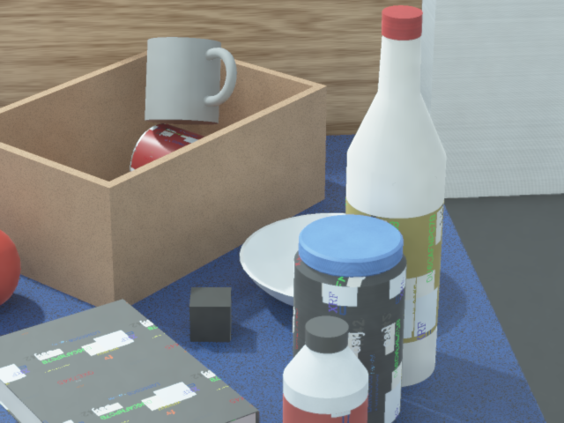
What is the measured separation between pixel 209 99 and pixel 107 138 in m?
0.145

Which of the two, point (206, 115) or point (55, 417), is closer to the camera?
point (55, 417)

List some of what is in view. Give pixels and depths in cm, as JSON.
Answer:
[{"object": "bottle", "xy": [325, 377], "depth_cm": 111.7}, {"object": "cube", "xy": [211, 315], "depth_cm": 134.8}]

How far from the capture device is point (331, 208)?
5.227ft

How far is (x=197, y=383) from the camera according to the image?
1.252 m

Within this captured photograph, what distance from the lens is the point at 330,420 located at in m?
1.123

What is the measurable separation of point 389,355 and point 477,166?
2152mm

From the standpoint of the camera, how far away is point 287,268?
1.465m

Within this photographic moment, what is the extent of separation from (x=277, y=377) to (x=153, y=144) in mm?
341

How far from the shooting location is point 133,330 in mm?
1325

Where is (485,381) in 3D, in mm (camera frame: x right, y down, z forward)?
(163, 136, 1306)

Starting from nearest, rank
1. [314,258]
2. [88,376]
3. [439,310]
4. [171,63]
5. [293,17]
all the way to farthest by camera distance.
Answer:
[314,258], [88,376], [439,310], [171,63], [293,17]

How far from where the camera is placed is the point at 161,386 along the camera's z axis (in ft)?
4.097

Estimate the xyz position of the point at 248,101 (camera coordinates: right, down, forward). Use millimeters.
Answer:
(-34, -109, 1621)

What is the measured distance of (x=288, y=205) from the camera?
1566 mm

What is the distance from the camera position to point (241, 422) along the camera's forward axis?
1.216m

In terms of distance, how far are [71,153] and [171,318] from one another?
0.266m

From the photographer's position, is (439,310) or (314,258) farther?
(439,310)
